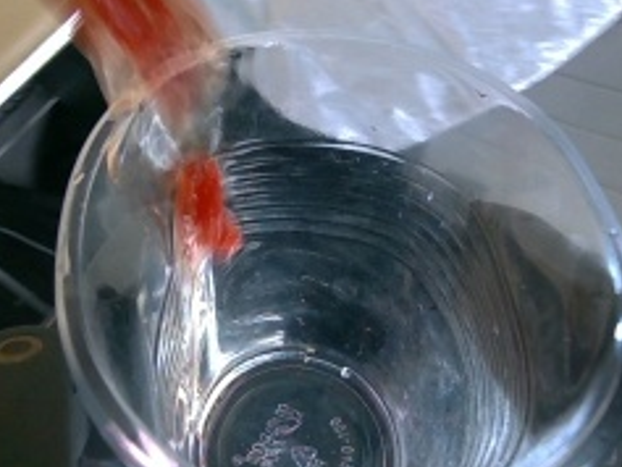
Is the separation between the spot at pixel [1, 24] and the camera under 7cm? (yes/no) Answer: No
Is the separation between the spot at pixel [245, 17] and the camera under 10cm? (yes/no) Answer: No
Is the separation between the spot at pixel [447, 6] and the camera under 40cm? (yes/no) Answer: Yes
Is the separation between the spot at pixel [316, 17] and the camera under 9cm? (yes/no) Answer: No
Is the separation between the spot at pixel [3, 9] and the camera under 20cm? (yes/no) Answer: Yes
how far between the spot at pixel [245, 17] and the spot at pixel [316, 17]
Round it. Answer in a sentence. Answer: The segment joining the spot at pixel [245, 17] and the spot at pixel [316, 17] has a length of 3cm.
